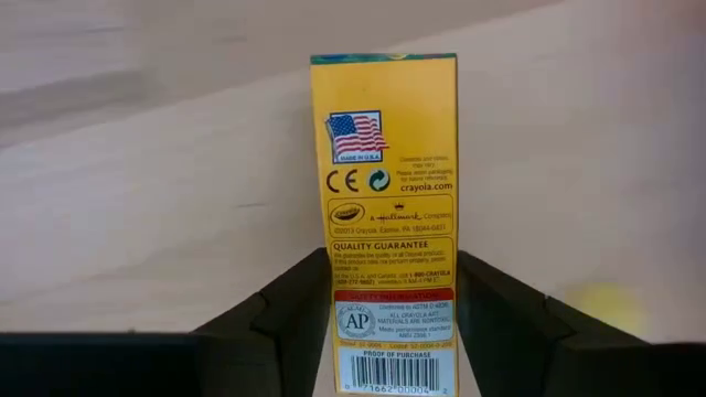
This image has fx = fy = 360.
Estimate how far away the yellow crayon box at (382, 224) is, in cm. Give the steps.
Physical size ≈ 3.5 cm
Edges: (325, 225), (457, 224)
Apparent size = √((457 − 325)² + (225 − 224)²) = 132 px
Distance from the camera = focal length × physical size / apparent size = 360 × 3.5 / 132 = 9.5 cm
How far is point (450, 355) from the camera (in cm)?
9.9
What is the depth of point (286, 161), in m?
0.125
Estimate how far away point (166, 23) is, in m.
0.114
